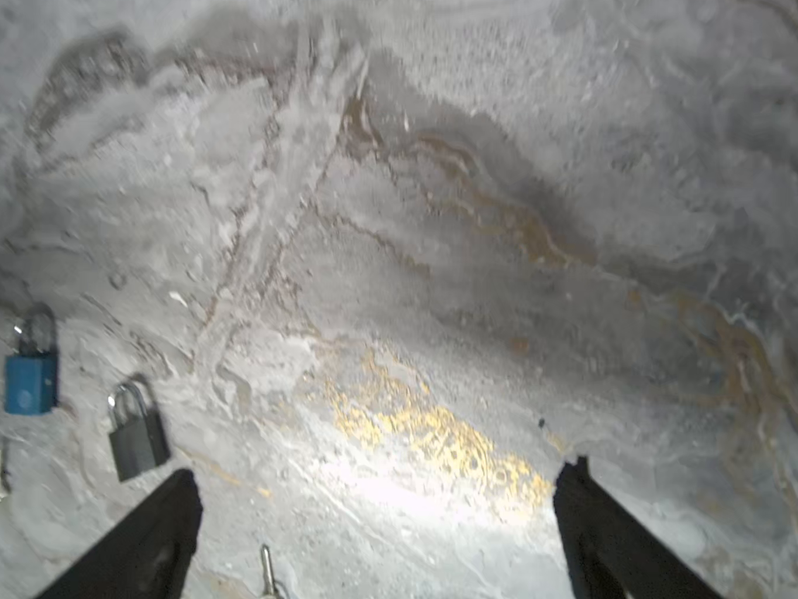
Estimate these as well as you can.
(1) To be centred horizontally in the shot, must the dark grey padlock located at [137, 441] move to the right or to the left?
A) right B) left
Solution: A
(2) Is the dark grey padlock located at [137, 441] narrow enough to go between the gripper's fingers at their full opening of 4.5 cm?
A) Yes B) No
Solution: A
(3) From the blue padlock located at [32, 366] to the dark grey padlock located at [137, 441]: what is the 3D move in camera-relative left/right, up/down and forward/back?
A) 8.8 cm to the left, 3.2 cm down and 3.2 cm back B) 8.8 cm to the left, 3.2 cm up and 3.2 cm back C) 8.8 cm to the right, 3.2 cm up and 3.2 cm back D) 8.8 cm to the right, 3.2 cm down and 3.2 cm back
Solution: D
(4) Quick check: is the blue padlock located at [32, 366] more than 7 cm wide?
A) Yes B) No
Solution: B
